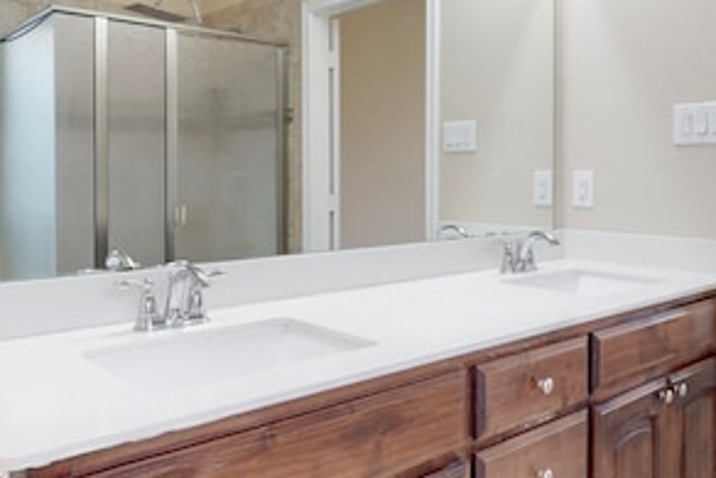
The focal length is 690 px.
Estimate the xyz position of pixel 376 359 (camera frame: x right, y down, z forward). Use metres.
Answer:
(0.03, 0.18, 1.08)

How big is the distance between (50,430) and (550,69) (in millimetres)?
1874

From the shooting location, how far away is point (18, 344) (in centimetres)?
123

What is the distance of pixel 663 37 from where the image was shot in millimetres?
1932

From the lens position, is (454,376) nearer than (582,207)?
Yes

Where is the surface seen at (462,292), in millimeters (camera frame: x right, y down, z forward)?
(264, 128, 1714)

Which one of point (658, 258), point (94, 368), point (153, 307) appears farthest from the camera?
point (658, 258)

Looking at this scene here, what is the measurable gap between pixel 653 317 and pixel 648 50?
0.86 metres

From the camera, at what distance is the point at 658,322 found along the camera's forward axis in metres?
1.60

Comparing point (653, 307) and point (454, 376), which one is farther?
point (653, 307)

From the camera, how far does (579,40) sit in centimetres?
215

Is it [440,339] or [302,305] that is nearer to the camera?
[440,339]

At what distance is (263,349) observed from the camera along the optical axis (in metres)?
1.39

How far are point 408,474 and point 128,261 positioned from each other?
68 cm

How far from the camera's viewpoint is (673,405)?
166 centimetres

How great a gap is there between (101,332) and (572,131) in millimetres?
1550

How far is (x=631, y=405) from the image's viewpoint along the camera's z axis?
1.53 m

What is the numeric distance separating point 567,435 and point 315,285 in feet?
2.15

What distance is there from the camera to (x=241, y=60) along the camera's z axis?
5.21 feet

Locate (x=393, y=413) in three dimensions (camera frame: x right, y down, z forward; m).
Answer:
(0.06, 0.26, 1.09)

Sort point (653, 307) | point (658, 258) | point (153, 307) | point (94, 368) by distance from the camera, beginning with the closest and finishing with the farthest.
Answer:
point (94, 368) → point (153, 307) → point (653, 307) → point (658, 258)

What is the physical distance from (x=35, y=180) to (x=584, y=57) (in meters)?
1.63

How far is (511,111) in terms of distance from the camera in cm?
216
